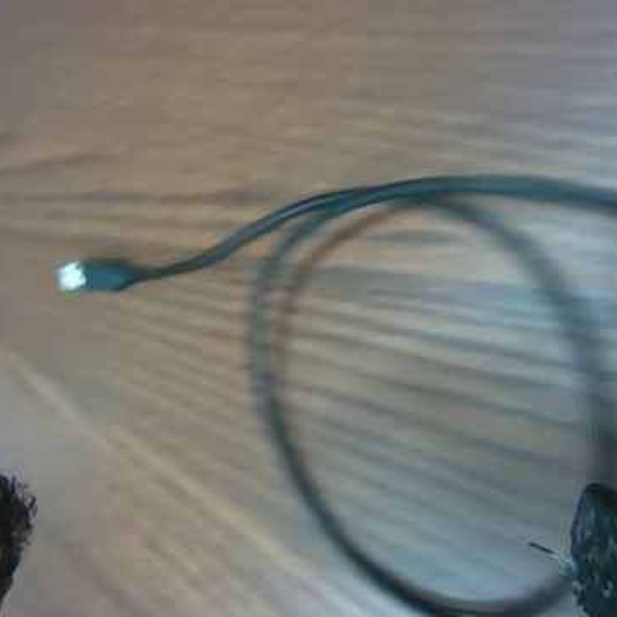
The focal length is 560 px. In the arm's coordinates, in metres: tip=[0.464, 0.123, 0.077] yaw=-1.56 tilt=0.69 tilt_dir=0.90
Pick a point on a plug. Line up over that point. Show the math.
Plug: at (93, 275)
Going straight down, the gripper lands at: (459, 420)
Offset right in the image ≈ -0.173 m
Offset up in the image ≈ 0.046 m
Image right, in the arm's axes = (cos(yaw), sin(yaw)) = (cos(-1.56), sin(-1.56)) = (0.011, -1.000)
Image up, in the arm's axes = (-sin(yaw), cos(yaw)) = (1.000, 0.011)
Move = offset right · image right + offset up · image up = -0.173 · (0.011, -1.000) + 0.046 · (1.000, 0.011) = (0.044, 0.174) m
Target = tip + move = (0.464, 0.123) + (0.044, 0.174) = (0.508, 0.297) m
Distance to move = √(0.044² + 0.174²) = 0.179 m
Lined up already (within 0.02 m)? 0.179 ≥ 0.02, so no
